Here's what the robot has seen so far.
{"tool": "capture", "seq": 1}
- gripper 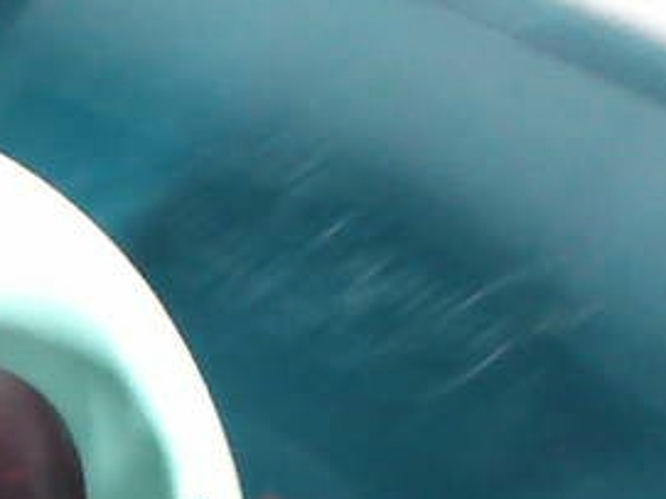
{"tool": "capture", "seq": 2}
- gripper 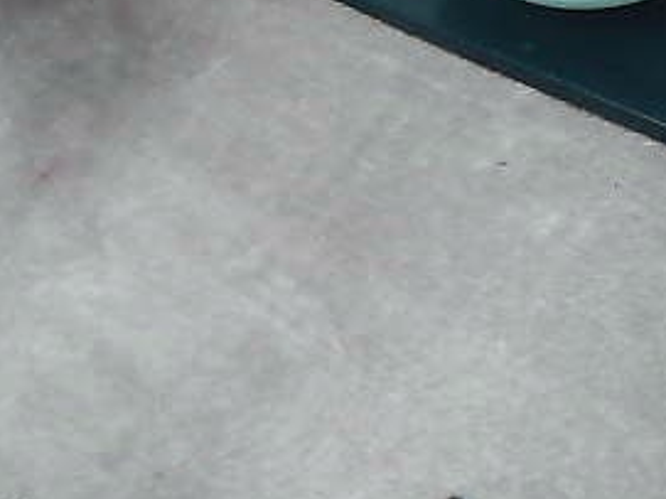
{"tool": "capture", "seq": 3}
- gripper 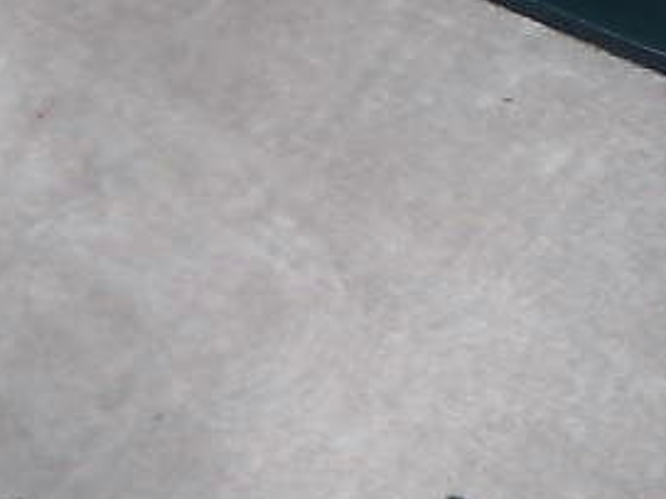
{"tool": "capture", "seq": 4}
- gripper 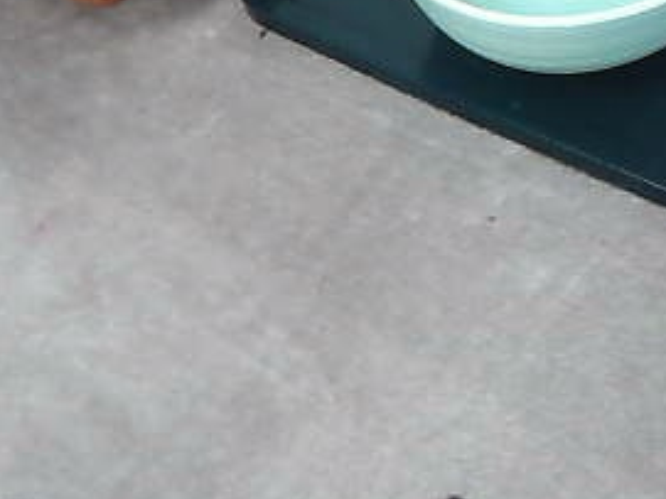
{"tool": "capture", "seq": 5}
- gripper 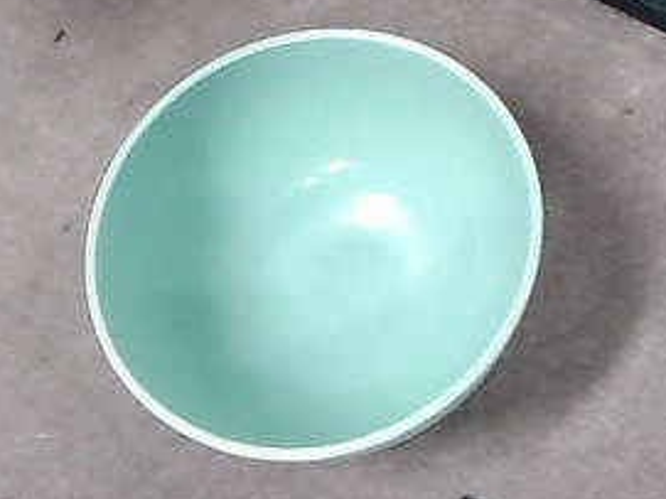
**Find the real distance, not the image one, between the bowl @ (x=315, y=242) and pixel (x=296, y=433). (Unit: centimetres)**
6.6 centimeters

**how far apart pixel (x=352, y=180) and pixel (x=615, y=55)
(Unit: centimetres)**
8.9 centimeters

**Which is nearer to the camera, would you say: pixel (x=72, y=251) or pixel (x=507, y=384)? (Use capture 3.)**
pixel (x=507, y=384)

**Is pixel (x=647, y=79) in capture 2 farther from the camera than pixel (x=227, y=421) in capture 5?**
yes

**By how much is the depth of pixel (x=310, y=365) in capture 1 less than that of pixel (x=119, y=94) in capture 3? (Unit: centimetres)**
13.2 centimeters

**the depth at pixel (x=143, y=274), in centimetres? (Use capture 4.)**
37.6 centimeters

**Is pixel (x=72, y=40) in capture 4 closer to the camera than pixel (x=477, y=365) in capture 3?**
no

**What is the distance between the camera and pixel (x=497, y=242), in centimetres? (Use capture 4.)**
35.4 centimeters

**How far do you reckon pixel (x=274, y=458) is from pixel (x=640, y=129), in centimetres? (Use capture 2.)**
14.8 centimeters

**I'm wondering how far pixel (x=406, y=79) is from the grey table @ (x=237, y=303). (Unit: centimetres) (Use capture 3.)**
9.0 centimeters

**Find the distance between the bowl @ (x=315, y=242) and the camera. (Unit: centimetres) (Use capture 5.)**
33.8 centimeters

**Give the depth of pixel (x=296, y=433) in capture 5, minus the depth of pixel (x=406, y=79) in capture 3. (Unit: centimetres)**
-5.9 centimeters

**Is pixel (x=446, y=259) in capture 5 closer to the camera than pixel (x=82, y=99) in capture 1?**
no

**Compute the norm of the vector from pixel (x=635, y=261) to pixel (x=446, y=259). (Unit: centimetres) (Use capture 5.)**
5.2 centimeters

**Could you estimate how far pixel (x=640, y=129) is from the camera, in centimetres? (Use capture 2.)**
34.5 centimeters

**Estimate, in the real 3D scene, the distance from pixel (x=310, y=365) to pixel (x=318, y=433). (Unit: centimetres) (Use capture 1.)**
1.5 centimeters

